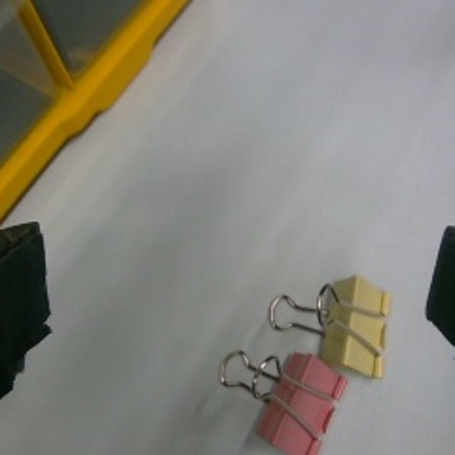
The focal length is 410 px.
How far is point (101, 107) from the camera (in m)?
0.257
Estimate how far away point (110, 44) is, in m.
0.252
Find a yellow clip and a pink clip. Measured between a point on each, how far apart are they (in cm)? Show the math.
Yellow clip: at (355, 328), depth ≈ 18.7 cm
Pink clip: at (300, 399), depth ≈ 18.0 cm
Offset across the image ≈ 3.9 cm
Depth offset = 18.7 - 18.0 = 0.7 cm
Straight-line distance = √(offset across the image² + depth offset²) = √(3.9² + 0.7²) = 4.0 cm
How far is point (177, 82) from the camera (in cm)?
27.0
